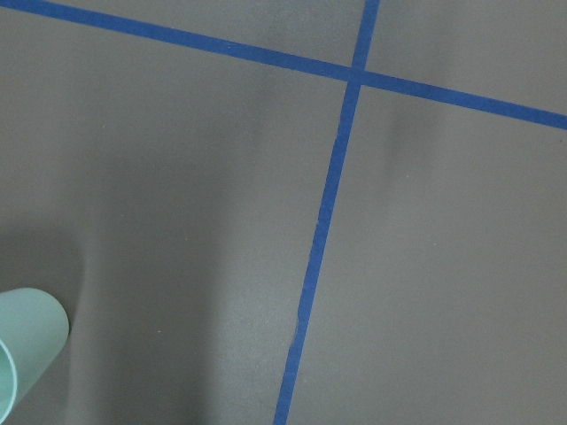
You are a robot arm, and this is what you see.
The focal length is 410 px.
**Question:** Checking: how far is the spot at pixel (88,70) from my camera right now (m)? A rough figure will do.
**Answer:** 0.29 metres

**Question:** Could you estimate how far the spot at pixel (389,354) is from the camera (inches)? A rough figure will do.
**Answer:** 12 inches

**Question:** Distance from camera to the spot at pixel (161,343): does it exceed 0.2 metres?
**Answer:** yep

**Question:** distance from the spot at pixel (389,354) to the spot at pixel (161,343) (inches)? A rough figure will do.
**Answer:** 7 inches

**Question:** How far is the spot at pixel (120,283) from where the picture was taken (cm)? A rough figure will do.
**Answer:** 30 centimetres

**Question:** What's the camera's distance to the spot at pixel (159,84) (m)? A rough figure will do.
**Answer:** 0.29 metres

